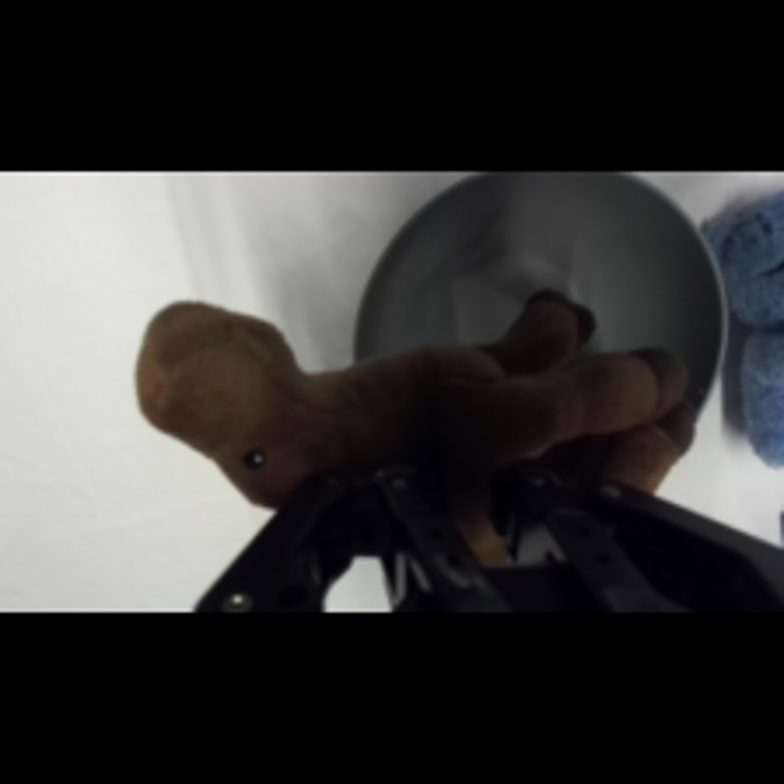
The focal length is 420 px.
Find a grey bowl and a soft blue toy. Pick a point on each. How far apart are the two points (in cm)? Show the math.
Grey bowl: at (467, 264), depth: about 23.7 cm
Soft blue toy: at (747, 246), depth: about 21.0 cm
Offset in the image plane: about 13.4 cm
Depth offset = 23.7 - 21.0 = 2.7 cm
Total distance = sqrt(offset in the image plane^2 + depth offset^2) = sqrt(13.4^2 + 2.7^2) = 13.7 cm
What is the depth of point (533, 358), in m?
0.148
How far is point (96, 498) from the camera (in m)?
0.315
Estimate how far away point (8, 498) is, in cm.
32.0
